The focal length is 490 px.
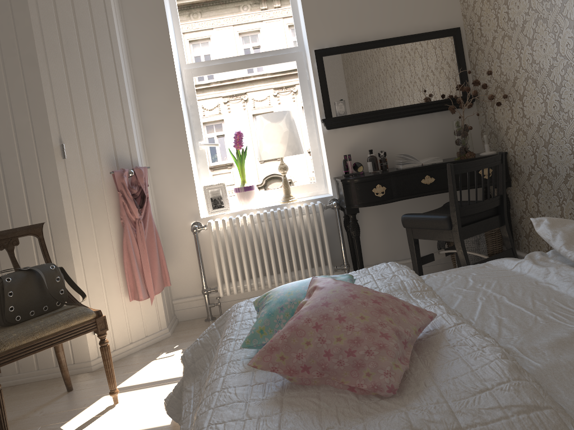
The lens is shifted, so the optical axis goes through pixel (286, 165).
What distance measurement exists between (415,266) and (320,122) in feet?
4.02

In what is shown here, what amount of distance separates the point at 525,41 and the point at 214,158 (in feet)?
7.25

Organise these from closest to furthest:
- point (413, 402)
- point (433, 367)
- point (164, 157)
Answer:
point (413, 402) → point (433, 367) → point (164, 157)

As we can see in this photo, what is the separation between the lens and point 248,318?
5.52 ft

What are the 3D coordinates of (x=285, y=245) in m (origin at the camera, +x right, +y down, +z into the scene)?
(-0.01, 0.54, 3.35)

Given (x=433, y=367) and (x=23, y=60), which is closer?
(x=433, y=367)

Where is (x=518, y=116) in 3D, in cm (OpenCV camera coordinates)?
(140, -29, 300)

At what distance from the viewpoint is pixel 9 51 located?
9.14 ft

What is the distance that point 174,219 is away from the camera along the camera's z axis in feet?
11.4

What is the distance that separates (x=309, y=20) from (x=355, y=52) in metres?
0.39

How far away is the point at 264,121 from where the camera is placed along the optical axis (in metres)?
3.47

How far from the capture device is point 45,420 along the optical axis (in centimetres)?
230

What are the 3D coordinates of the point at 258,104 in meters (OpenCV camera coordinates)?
(-0.22, -0.46, 3.75)

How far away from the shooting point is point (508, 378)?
0.94 metres

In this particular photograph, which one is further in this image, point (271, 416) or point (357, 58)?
point (357, 58)

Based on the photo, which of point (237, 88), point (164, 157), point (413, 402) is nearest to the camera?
point (413, 402)

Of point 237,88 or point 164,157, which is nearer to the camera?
point 164,157

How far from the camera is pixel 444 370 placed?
41.8 inches

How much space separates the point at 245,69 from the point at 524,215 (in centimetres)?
218

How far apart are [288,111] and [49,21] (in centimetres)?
160

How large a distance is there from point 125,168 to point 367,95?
1720 millimetres

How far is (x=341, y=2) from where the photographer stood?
3.51m

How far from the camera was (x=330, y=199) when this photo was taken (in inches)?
139
